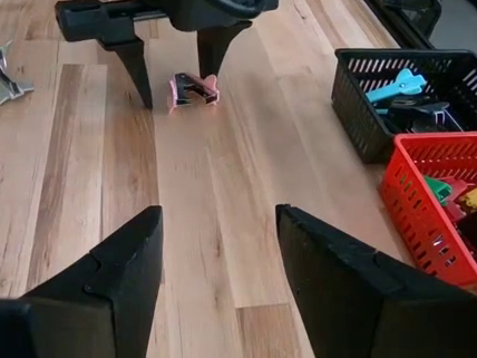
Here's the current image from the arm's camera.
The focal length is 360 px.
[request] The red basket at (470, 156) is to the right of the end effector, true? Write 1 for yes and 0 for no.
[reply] 1
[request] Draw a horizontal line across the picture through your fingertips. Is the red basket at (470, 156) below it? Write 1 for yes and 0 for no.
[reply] 0
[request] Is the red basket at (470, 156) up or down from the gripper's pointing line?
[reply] down
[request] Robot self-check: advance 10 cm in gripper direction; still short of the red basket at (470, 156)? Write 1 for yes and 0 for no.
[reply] 1
